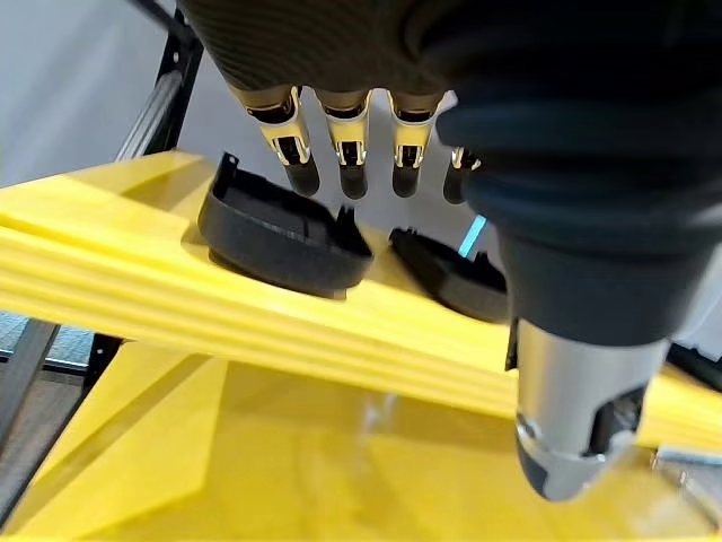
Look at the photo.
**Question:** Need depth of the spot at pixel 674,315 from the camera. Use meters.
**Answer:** 0.07

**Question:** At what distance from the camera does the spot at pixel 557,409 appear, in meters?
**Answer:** 0.09

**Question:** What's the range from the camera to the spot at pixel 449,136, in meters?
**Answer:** 0.07

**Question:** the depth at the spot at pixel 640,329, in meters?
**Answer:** 0.07

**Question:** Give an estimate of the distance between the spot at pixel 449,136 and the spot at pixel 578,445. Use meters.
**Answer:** 0.08

